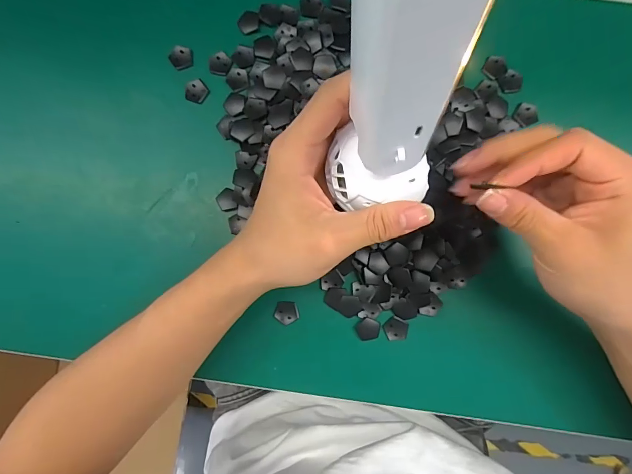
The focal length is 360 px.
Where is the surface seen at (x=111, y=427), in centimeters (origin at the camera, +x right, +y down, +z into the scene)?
(-13.6, 12.6, 23.8)

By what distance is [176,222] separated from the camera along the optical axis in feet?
0.958

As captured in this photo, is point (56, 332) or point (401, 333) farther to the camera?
point (56, 332)

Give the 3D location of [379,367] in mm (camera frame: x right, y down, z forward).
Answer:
(52, 106, 292)

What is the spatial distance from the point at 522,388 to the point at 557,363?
0.105 feet

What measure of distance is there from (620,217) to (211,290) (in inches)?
8.92

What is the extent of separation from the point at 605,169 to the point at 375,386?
0.213 meters

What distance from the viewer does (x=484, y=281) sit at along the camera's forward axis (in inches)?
11.34

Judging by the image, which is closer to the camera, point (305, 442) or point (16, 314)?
point (305, 442)

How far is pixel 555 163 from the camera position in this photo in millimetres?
182

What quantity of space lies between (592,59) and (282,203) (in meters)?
0.300

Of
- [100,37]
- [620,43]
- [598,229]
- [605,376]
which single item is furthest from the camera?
[100,37]

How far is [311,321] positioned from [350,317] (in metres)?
0.031

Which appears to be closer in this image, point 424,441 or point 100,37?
point 424,441

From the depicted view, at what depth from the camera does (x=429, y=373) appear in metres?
0.293

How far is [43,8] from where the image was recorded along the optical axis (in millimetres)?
366

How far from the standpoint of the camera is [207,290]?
0.222m

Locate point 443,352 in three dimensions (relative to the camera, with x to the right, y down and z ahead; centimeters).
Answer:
(10.5, 9.5, 29.5)

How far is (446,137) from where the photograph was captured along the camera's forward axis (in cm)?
28.3

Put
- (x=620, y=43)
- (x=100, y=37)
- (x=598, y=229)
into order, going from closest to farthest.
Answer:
(x=598, y=229)
(x=620, y=43)
(x=100, y=37)

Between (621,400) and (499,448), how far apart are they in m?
0.930

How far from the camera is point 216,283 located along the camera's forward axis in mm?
221

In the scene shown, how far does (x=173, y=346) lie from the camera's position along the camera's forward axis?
237mm
